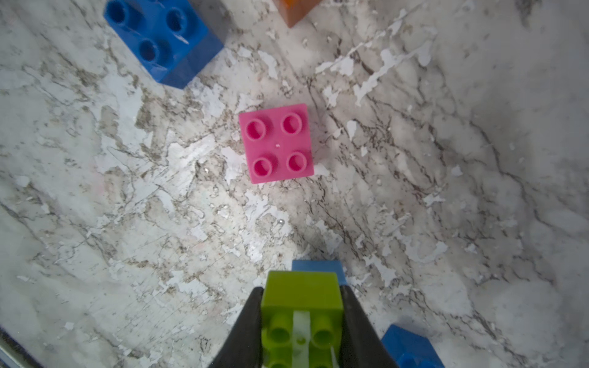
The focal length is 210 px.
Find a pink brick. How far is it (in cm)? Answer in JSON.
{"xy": [275, 129], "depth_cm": 9.4}
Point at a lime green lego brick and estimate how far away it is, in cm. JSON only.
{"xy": [297, 292], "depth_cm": 7.9}
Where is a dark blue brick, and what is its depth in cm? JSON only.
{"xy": [175, 45], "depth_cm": 8.7}
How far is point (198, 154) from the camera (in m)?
0.117
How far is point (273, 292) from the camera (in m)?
0.078
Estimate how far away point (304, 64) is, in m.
0.105
